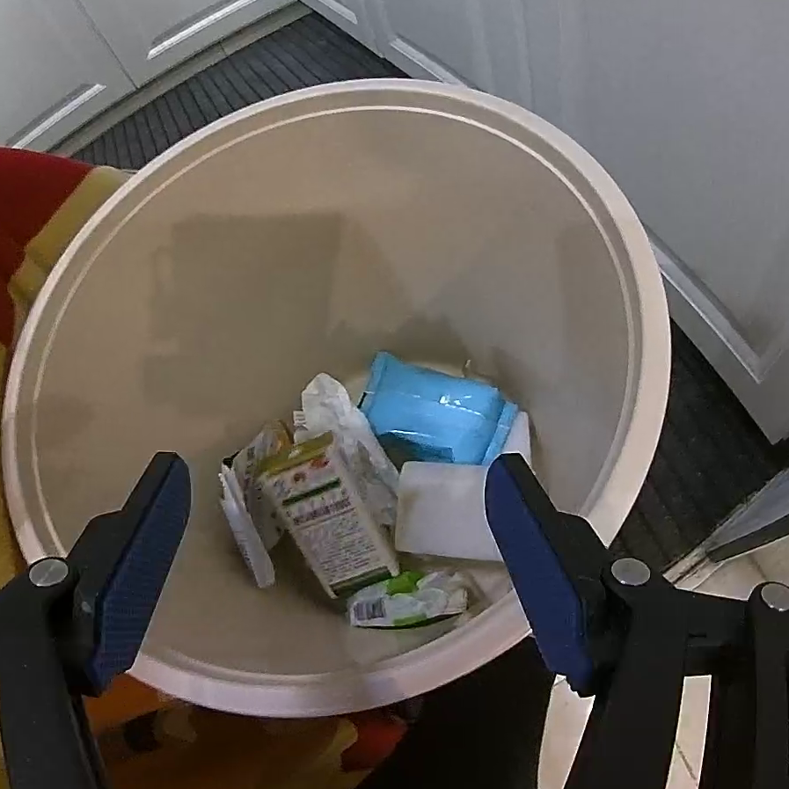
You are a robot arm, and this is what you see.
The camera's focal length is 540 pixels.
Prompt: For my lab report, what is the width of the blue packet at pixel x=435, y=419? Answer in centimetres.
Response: A gripper closing on the blue packet at pixel x=435, y=419 needs an opening of about 6 centimetres.

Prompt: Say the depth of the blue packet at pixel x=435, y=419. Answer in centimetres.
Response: The blue packet at pixel x=435, y=419 has a depth from the camera of 36 centimetres.

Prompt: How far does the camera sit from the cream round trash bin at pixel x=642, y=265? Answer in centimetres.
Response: The cream round trash bin at pixel x=642, y=265 sits 15 centimetres from the camera.

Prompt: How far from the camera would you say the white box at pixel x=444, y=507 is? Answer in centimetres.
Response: In this image, the depth of the white box at pixel x=444, y=507 is roughly 33 centimetres.

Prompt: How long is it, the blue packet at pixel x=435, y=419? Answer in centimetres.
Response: The longest measurement of the blue packet at pixel x=435, y=419 is around 11 centimetres.

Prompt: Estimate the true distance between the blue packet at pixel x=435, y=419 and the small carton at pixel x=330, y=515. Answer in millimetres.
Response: The straight-line distance between the blue packet at pixel x=435, y=419 and the small carton at pixel x=330, y=515 is 98 millimetres.

